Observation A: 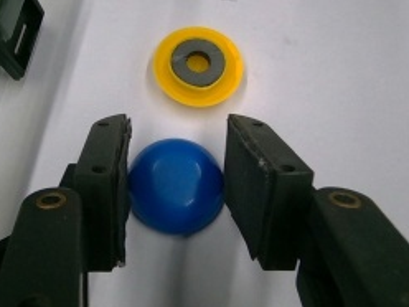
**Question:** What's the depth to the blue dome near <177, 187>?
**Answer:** 9.3 cm

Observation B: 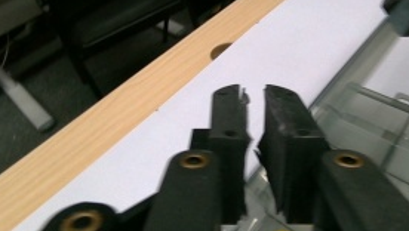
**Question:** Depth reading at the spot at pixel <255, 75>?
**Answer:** 39.6 cm

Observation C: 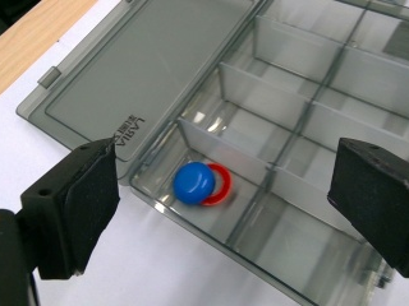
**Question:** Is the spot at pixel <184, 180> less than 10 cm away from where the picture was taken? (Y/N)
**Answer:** N

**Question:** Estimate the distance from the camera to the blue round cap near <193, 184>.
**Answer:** 17.4 cm

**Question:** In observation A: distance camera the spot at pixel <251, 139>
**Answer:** 9.0 cm

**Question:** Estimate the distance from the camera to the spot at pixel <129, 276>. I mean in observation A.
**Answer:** 10.1 cm

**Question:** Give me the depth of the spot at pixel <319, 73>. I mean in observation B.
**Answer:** 38.0 cm

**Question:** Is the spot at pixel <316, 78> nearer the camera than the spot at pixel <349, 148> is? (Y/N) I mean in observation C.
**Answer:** N

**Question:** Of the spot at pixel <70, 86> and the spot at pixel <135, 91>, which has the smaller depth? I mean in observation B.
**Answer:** the spot at pixel <135, 91>

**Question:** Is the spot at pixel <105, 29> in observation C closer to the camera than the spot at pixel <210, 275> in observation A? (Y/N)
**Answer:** N

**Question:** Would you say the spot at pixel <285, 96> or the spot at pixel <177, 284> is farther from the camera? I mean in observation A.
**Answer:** the spot at pixel <285, 96>

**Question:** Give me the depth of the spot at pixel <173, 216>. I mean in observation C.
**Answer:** 14.7 cm

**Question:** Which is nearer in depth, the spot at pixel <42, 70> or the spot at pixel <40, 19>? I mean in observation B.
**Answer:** the spot at pixel <42, 70>

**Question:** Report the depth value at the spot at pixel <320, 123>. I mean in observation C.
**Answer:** 17.3 cm

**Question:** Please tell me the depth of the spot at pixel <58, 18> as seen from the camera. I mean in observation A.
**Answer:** 12.4 cm

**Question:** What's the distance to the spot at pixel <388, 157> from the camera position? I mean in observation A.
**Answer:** 12.3 cm

